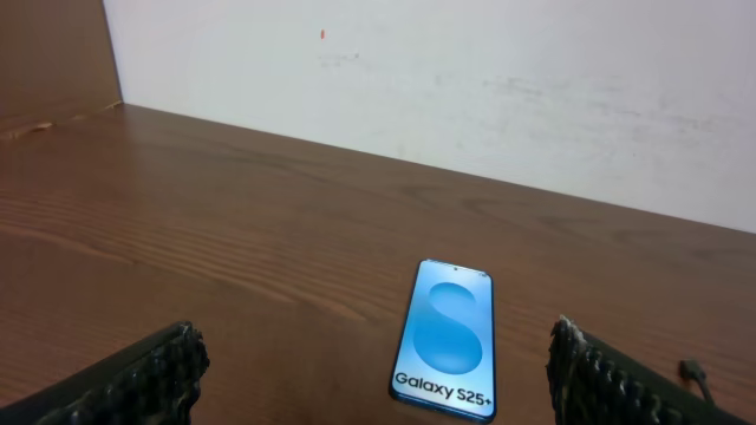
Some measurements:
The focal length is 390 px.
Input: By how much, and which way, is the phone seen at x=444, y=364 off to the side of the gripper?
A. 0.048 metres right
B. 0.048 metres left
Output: A
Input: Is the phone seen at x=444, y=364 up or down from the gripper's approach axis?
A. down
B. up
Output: A
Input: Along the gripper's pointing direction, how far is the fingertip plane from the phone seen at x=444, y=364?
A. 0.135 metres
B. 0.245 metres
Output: A
